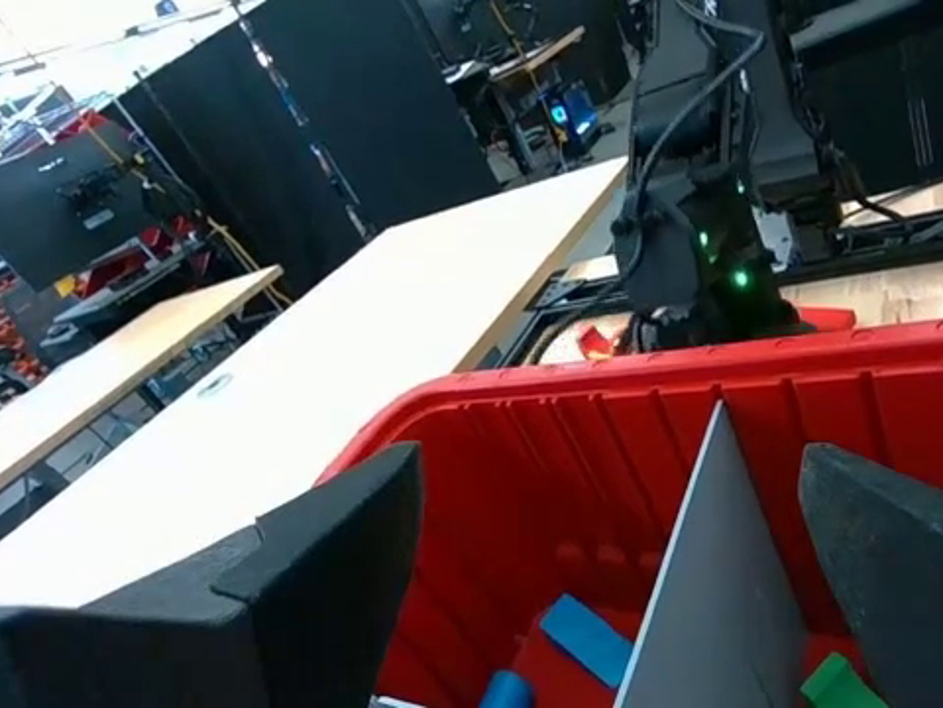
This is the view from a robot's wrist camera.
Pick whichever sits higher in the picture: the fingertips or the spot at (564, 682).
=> the fingertips
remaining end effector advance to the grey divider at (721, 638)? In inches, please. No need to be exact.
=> 4 inches
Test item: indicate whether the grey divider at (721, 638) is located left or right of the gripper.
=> right
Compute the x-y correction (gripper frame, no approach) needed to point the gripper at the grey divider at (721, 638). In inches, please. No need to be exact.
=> right by 2 inches / down by 6 inches
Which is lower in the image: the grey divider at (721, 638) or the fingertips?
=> the grey divider at (721, 638)
